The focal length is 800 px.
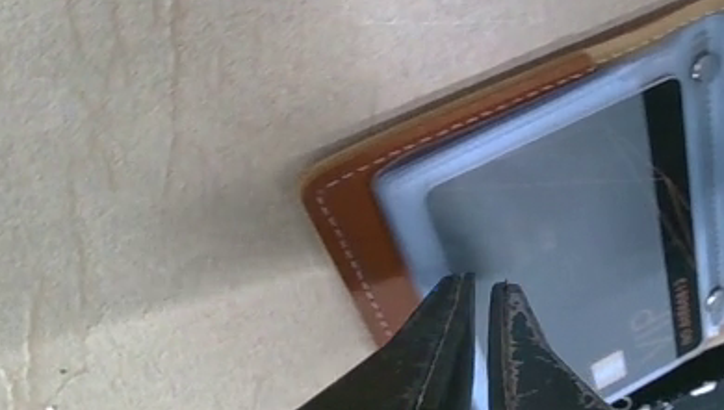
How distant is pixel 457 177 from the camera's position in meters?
0.144

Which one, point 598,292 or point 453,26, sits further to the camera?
point 598,292

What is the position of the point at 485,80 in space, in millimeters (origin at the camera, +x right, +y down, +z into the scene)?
(23, -23, 143)

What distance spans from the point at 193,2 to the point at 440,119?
0.045 metres

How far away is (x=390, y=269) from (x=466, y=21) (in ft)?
0.161

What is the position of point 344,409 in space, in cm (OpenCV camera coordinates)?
(-0.1, 2.2, 8.9)

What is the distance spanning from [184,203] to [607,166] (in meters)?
0.078

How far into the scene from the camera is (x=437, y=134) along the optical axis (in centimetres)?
14.1

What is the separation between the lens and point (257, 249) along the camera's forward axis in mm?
154

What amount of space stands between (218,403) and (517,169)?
0.080 m

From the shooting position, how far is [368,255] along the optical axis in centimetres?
15.1

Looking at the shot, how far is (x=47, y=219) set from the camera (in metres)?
0.140

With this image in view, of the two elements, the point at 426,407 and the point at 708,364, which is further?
the point at 708,364

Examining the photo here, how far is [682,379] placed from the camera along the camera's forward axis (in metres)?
0.212

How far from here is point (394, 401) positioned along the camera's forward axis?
8.9 centimetres

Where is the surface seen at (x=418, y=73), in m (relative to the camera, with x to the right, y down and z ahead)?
(0.010, -0.023, 0.139)

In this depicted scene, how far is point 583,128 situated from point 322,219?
5.1 centimetres

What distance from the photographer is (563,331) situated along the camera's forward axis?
17.4 centimetres

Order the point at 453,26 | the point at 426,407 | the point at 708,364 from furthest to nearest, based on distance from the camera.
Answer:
1. the point at 708,364
2. the point at 453,26
3. the point at 426,407

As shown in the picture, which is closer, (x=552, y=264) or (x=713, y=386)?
(x=552, y=264)

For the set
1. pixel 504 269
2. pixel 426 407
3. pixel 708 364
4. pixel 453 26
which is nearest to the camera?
pixel 426 407

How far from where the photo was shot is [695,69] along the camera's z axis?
142mm
